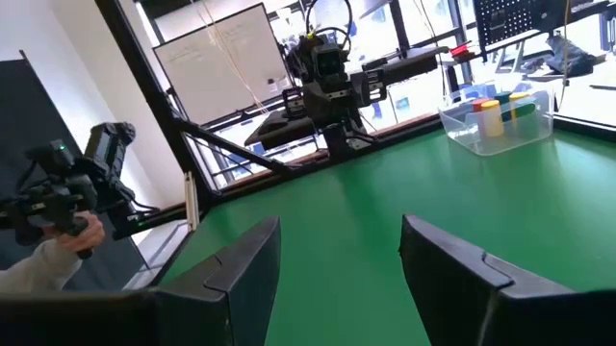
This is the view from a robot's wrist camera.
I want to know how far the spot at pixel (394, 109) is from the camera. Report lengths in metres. 3.061
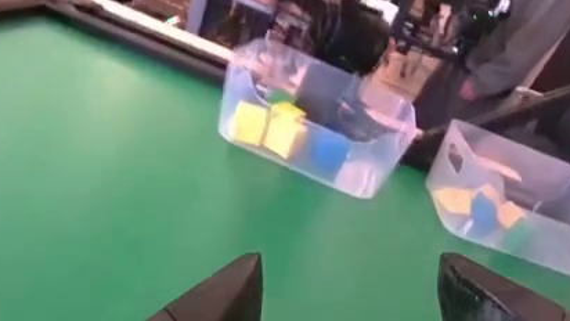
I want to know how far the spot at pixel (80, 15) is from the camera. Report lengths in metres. 0.595
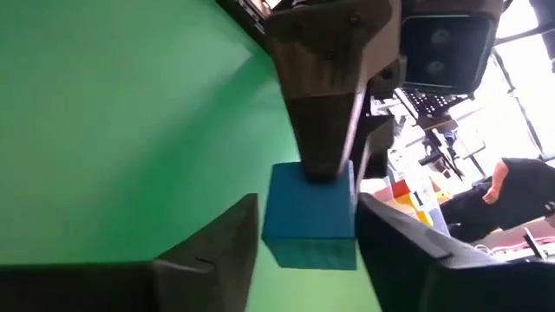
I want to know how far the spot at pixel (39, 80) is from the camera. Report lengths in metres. 0.176
